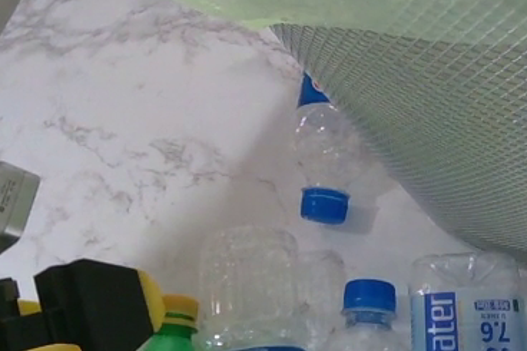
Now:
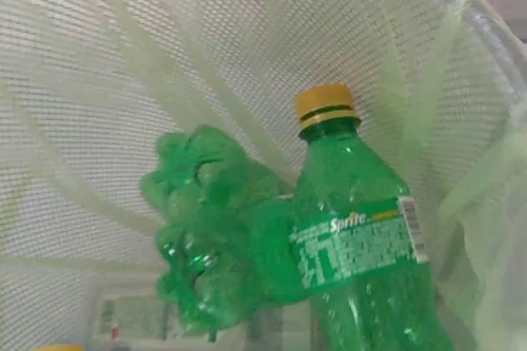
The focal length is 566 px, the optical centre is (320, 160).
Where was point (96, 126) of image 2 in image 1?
out of view
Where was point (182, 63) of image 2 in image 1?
out of view
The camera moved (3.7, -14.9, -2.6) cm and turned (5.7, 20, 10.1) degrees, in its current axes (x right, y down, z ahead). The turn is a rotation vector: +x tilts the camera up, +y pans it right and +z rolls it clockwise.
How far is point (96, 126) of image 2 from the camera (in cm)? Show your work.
In image 1: out of view, so can't triangulate
Depth by eye ~ 29.8 cm
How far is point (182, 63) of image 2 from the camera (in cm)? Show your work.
In image 1: out of view, so can't triangulate
Depth by eye ~ 29.3 cm
